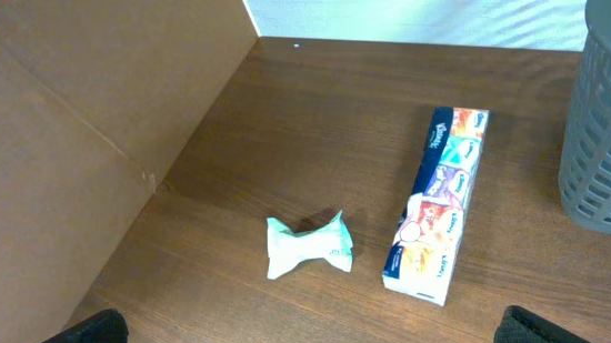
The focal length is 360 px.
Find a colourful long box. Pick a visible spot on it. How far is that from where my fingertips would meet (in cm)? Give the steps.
Where the fingertips would meet: pixel (319, 328), depth ≈ 9.5 cm
Colourful long box: pixel (417, 273), depth ≈ 40.5 cm
Forward = object depth − fingertip depth = 40.5 − 9.5 = 31.0 cm
Right of the fingertips ≈ 10.6 cm
Down from the fingertips ≈ 4.8 cm
Distance = √(forward² + right² + down²) = √(31.0² + 10.6² + 4.8²) = 33.1 cm
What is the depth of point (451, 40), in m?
0.65
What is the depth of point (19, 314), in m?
0.50
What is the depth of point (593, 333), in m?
0.38
